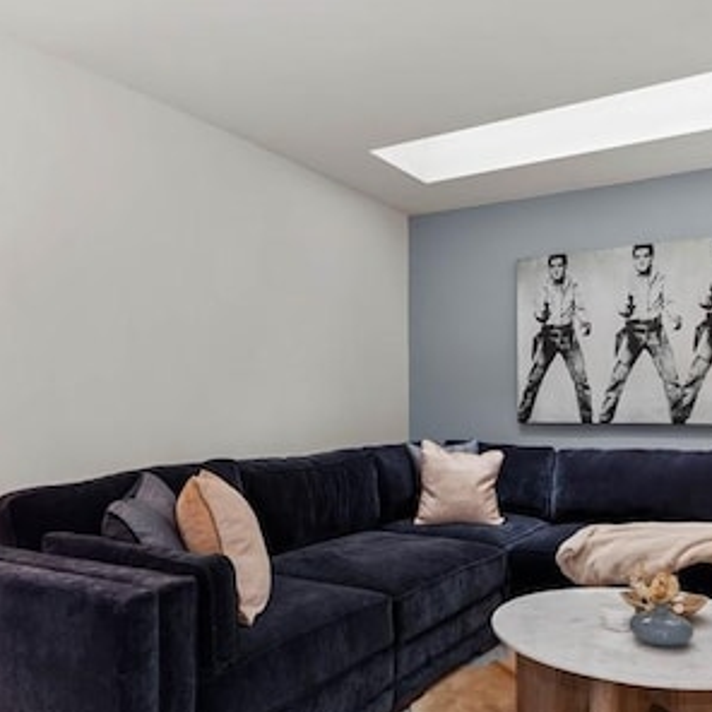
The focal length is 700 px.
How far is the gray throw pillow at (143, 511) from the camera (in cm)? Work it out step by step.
Endpoints: (101, 524), (178, 524)
Physical size: about 22.9 cm
Apparent size = 178 - 101 = 77 px
Distance = focal length * physical size / apparent size = 700 * 22.9 / 77 = 208.2 cm
